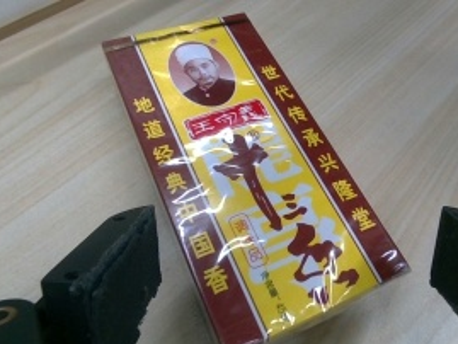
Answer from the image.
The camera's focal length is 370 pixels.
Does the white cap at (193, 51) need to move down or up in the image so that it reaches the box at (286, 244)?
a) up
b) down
b
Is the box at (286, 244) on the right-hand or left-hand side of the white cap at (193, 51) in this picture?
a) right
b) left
a
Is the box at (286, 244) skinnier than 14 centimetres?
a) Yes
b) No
a
